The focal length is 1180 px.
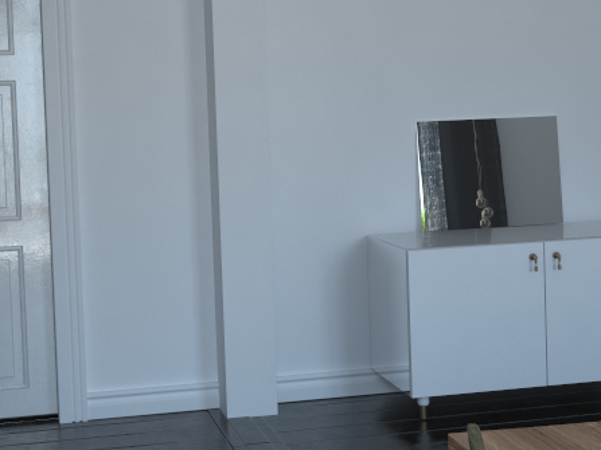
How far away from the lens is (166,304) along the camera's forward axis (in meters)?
5.24

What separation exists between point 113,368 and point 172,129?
1081 millimetres

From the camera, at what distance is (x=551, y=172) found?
560 cm

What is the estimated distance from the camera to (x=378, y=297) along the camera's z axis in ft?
17.5

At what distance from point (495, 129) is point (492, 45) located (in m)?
0.39

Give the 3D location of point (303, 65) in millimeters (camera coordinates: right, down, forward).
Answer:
(12, -718, 5279)

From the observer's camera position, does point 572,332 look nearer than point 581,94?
Yes

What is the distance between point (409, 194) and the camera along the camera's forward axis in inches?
215

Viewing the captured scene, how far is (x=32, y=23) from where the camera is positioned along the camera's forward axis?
501 centimetres

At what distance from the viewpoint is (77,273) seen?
16.7 ft

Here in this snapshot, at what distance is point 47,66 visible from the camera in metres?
4.97

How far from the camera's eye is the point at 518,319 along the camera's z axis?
16.6ft

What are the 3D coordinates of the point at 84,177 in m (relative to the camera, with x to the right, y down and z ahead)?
(-0.94, -0.20, 5.09)

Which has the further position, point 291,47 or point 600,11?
point 600,11

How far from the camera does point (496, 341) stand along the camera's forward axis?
5040 mm

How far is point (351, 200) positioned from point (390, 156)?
27 cm

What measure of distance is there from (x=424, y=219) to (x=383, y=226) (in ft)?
0.61

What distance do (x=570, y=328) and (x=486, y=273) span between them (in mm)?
457

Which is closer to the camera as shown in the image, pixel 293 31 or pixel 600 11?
pixel 293 31

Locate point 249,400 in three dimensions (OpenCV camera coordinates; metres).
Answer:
(-0.22, 0.76, 5.17)

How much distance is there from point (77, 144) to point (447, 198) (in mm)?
1701
